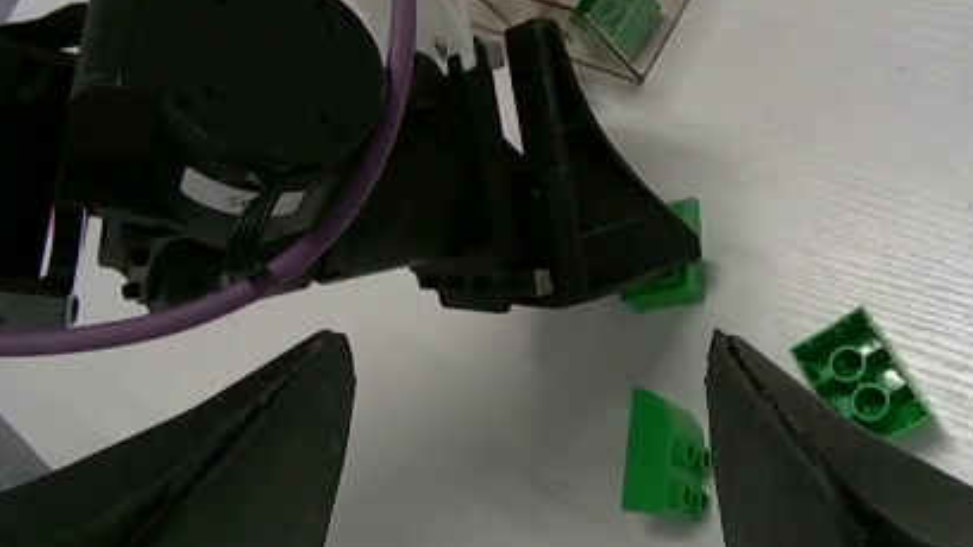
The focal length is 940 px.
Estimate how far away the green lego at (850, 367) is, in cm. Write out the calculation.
Physical span ≈ 4.4 cm
Edges: (826, 329), (893, 433)
Apparent span = √((893 - 826)² + (433 - 329)²) = 124 px
Depth = focal length · physical span / apparent span = 940 · 4.4 / 124 = 33.4 cm
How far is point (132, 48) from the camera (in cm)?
21.1
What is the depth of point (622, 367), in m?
0.406
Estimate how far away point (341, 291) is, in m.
0.509
